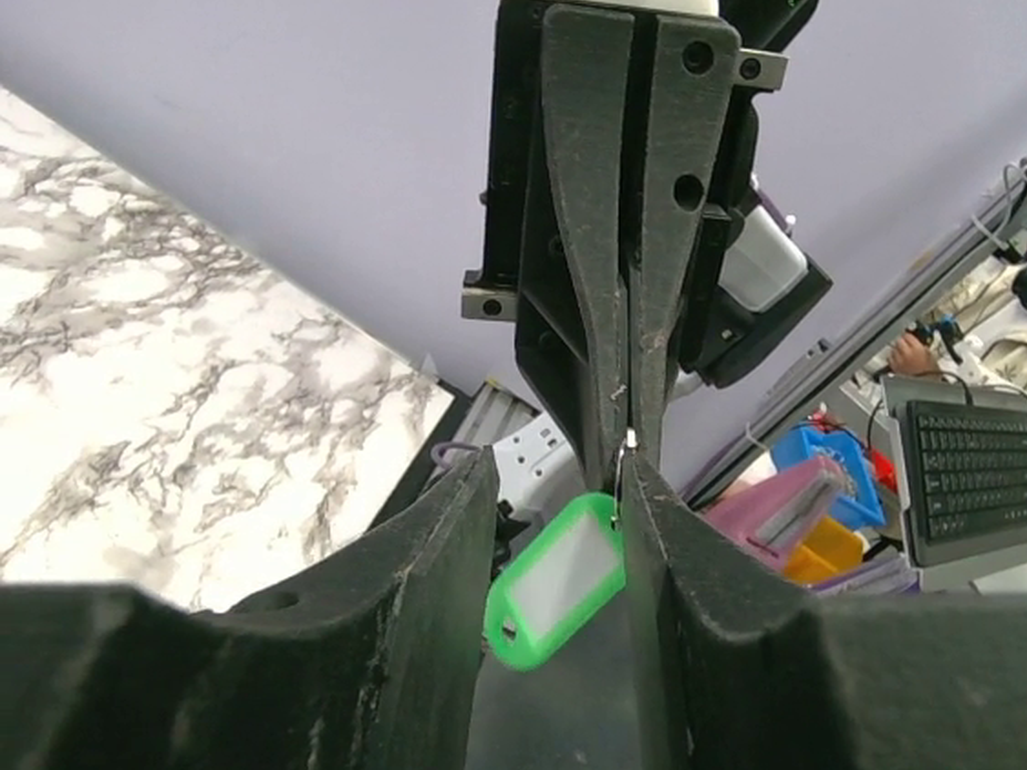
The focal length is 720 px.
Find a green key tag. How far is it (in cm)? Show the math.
Location: (570, 572)
Endpoints: (493, 647), (613, 527)
Size in pixels = sqrt((613 - 493)**2 + (647 - 527)**2) = 170 px
True size ~ 3.6 cm
Depth = focal length * true size / size in pixels = 720 * 3.6 / 170 = 15.2 cm
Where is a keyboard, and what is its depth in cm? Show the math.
Location: (971, 455)
Endpoints: (966, 405), (979, 534)
Size in pixels = sqrt((979 - 966)**2 + (534 - 405)**2) = 130 px
True size ~ 12.7 cm
Depth = focal length * true size / size in pixels = 720 * 12.7 / 130 = 70.3 cm
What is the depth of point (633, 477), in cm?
13.0
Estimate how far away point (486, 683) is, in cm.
64.3
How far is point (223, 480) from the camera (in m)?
0.624
